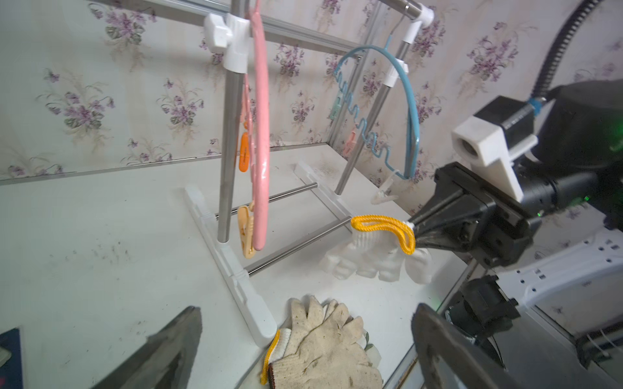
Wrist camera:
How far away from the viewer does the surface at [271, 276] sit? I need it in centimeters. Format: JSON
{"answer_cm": 48}
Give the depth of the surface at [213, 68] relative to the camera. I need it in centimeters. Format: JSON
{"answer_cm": 62}
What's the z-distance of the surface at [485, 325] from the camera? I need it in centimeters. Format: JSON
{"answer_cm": 45}
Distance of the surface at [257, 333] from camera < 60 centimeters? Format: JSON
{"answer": true}
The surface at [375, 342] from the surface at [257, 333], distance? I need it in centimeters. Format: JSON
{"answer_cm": 24}
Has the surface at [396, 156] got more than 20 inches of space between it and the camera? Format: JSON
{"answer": true}
